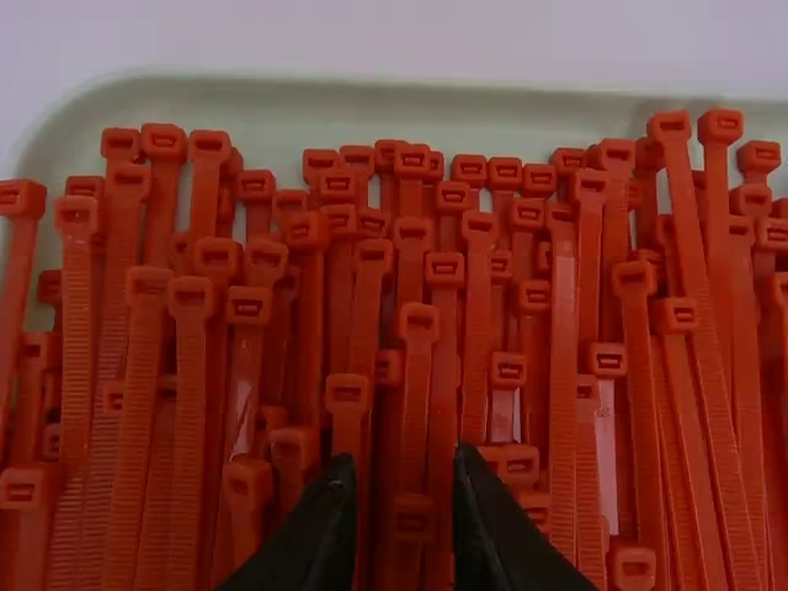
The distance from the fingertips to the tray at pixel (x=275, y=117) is 3.9 in.
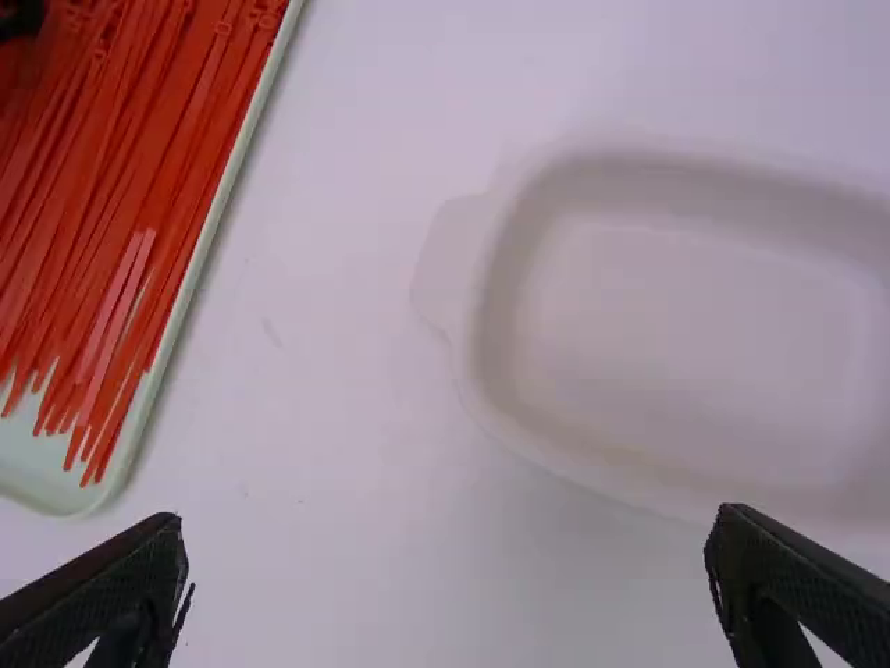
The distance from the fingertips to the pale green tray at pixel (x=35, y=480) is 11.8 in.
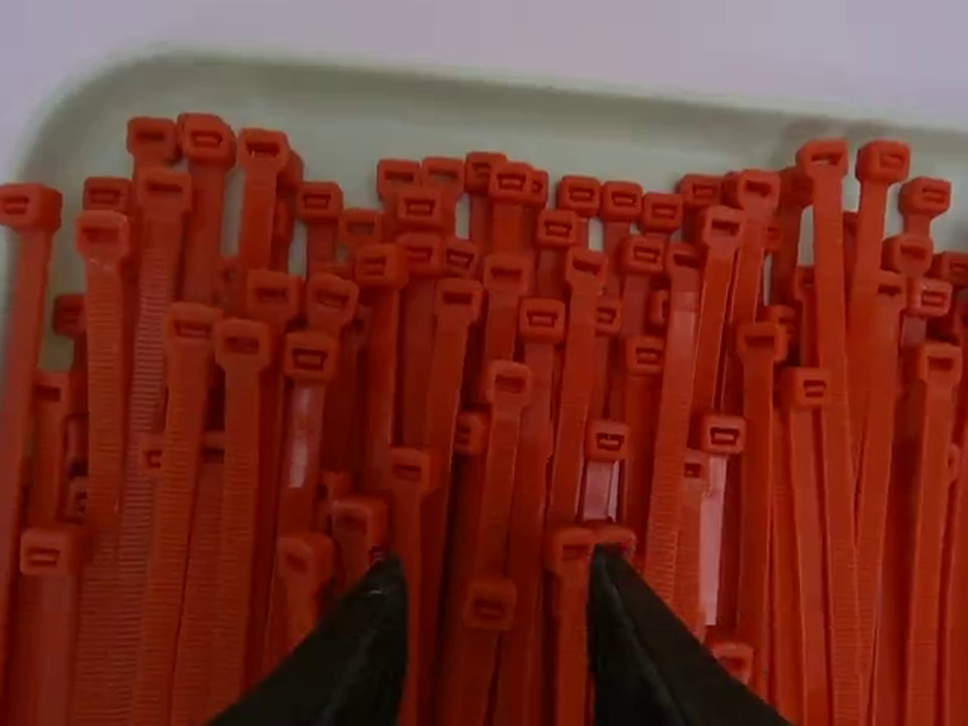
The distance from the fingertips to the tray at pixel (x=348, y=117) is 4.0 in.
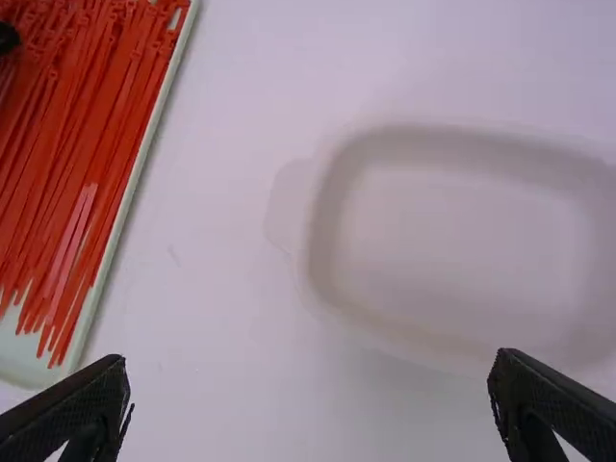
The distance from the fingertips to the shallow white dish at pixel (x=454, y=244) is 7.4 in.
